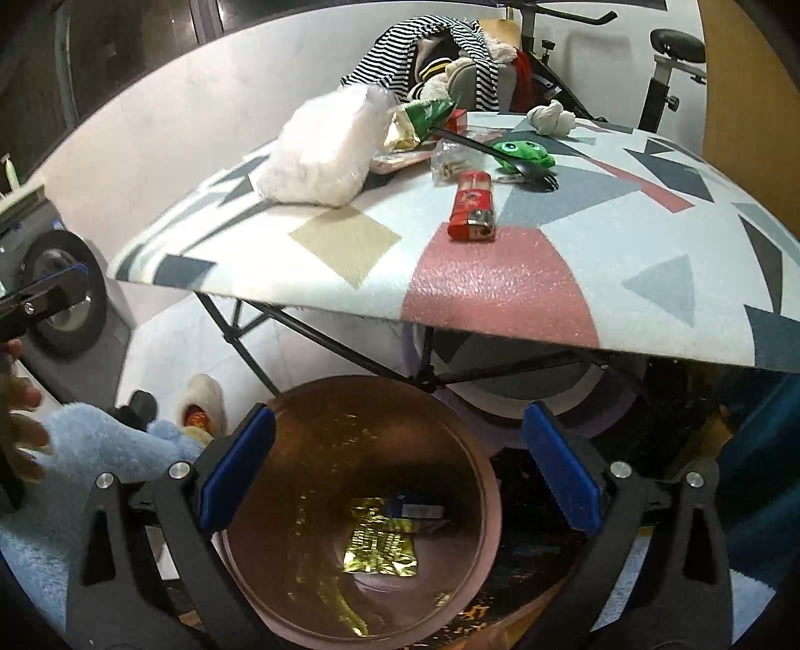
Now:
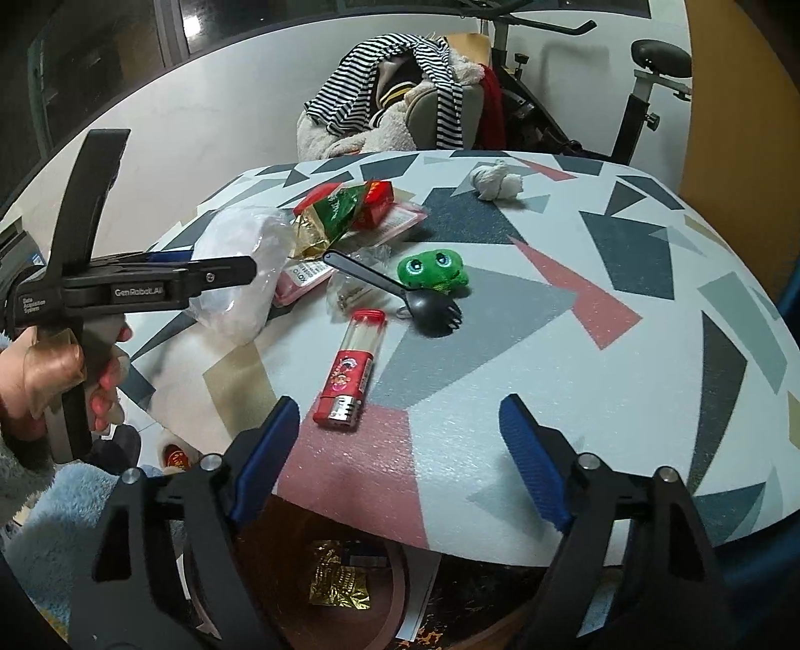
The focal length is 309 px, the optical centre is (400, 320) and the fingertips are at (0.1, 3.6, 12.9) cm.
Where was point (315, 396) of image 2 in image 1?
[440, 223]
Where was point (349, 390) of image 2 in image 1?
[482, 208]
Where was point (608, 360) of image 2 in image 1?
[680, 221]
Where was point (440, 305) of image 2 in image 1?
[539, 173]
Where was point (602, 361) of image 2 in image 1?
[676, 220]
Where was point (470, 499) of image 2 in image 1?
[626, 287]
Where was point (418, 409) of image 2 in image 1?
[548, 227]
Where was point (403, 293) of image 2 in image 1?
[506, 160]
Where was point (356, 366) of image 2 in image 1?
[482, 196]
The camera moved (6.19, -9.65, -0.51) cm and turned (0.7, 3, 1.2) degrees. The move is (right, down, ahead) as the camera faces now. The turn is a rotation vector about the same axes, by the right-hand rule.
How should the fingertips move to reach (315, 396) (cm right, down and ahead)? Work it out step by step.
Same point in image 1: (440, 223)
Lens distortion: small
With the camera's turn undone = (440, 223) rotated by (-0.7, -3, -1.2) degrees = (422, 227)
Shift in y = 227 - 396 = -169 px
Pixels from centre = 227 - 320 = -93 px
Depth = (focal length * move down - pixels from centre * move ahead) / shift = (309 * (-9.65) - (-93) * (-0.51)) / (-169) = (-2981.85 - 47.43) / (-169) = -3029.28 / (-169) = 17.9 cm
Right of the camera: about -5.2 cm
Down from the camera: about 4.6 cm
From the fingertips = (right, down, depth) - fingertips = (-5.2, 4.6, 17.9) - (0.1, 3.6, 12.9) = (-5.3, 1.0, 5.0) cm
Would closing now pinch that exact spot? no
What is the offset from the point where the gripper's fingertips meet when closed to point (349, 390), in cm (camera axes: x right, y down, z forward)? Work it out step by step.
Same point in image 1: (482, 208)
Lens distortion: small
With the camera's turn undone = (482, 208) rotated by (-0.7, -3, -1.2) degrees = (462, 212)
Shift in y = 212 - 390 = -178 px
Pixels from centre = 212 - 320 = -108 px
Depth = (focal length * move down - pixels from centre * move ahead) / shift = (309 * (-9.65) - (-108) * (-0.51)) / (-178) = (-2981.85 - 55.08) / (-178) = -3036.93 / (-178) = 17.1 cm
Right of the camera = (x - centre x) * depth / focal length = (349 - 400) * 17.1 / 309 = -2.8 cm
Down from the camera = (y - centre y) * depth / focal length = (390 - 320) * 17.1 / 309 = 3.9 cm
From the fingertips = (right, down, depth) - fingertips = (-2.8, 3.9, 17.1) - (0.1, 3.6, 12.9) = (-2.9, 0.3, 4.2) cm
Would closing now pinch that exact spot? no
